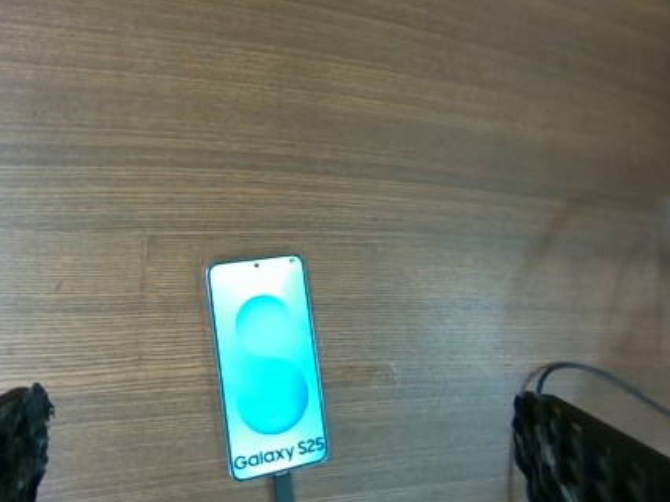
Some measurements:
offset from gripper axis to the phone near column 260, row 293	Left: 2.0 cm and down: 11.5 cm.
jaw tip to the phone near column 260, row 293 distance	25.4 cm.
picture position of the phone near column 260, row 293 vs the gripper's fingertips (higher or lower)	Higher.
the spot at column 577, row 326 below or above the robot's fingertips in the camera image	Above.
